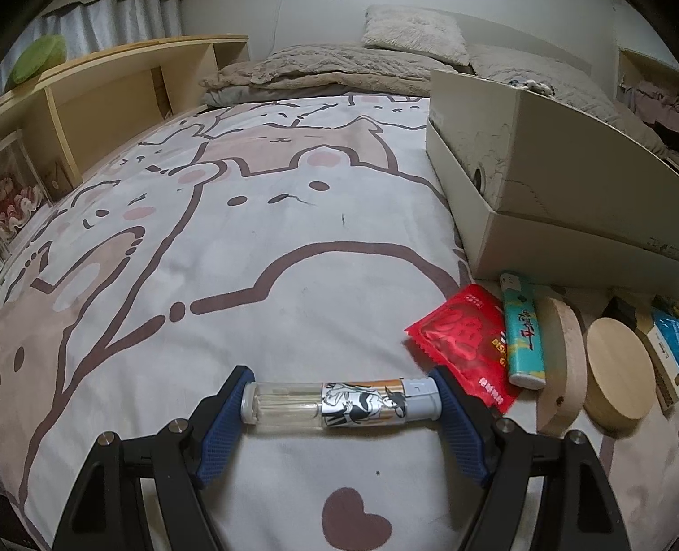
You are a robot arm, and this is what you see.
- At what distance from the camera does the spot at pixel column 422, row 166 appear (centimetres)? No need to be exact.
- 29 cm
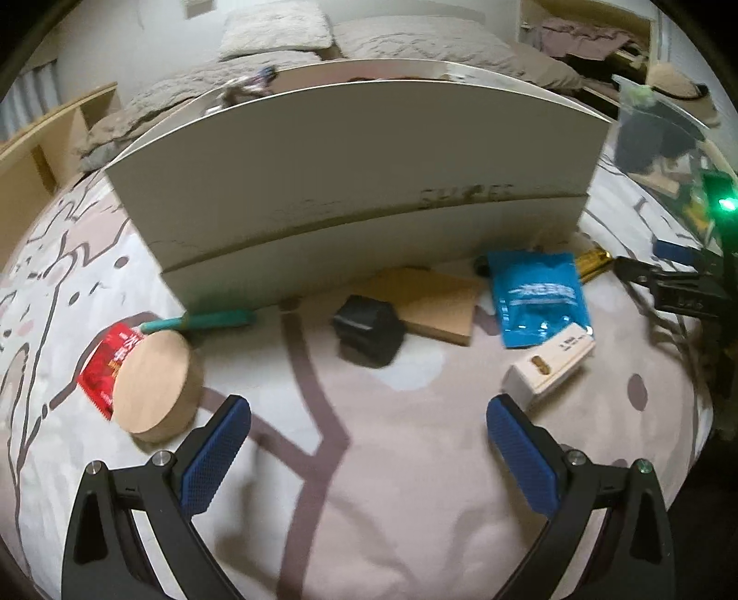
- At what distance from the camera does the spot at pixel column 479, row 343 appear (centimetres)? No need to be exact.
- 14 cm
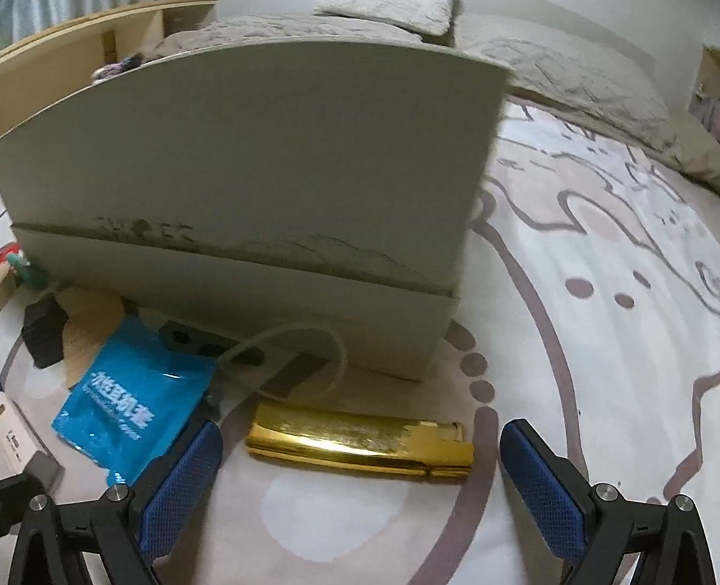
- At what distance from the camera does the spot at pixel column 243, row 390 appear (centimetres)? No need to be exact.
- 12 cm
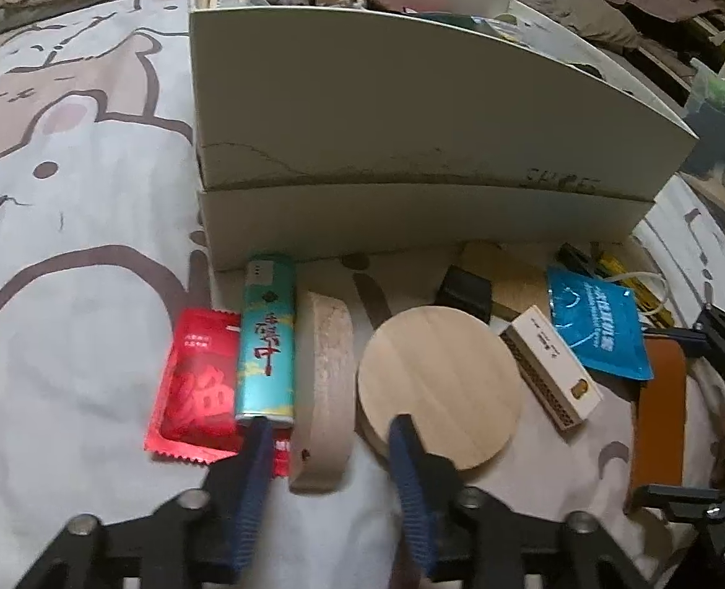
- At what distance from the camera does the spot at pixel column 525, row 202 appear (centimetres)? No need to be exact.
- 19 cm
